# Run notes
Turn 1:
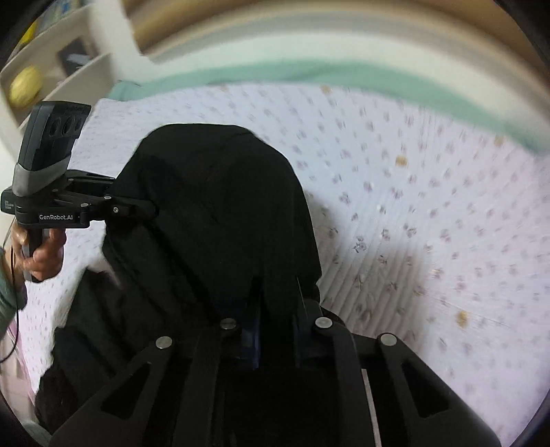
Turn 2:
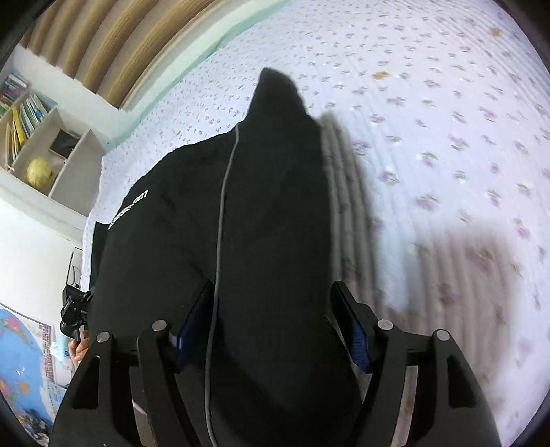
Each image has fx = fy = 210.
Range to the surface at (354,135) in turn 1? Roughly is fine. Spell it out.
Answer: thirty-one centimetres
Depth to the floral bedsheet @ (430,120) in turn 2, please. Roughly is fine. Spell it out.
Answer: fourteen centimetres
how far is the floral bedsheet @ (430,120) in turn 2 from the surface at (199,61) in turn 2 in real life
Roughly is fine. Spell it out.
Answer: ninety-six centimetres
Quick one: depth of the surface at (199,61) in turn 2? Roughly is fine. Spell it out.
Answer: sixty-seven centimetres
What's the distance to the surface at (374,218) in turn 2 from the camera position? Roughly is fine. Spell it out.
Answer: fifteen centimetres
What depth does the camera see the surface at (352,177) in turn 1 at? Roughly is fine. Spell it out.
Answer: twenty-eight centimetres
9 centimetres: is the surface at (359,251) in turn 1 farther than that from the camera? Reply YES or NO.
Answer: YES
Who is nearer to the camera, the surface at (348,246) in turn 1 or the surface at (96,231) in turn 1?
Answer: the surface at (348,246) in turn 1
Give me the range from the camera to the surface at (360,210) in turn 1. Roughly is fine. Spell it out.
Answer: twenty-five centimetres
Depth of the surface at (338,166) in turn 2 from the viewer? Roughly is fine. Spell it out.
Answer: eighteen centimetres
